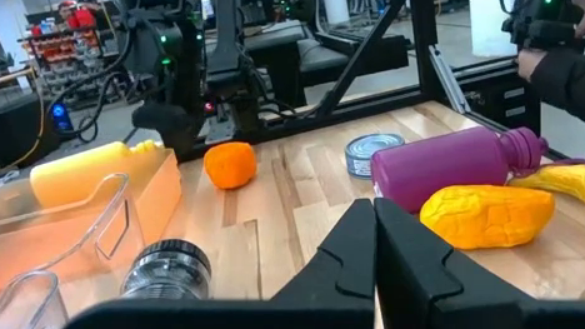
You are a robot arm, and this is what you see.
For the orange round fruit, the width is 71 millimetres.
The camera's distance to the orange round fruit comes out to 568 millimetres.
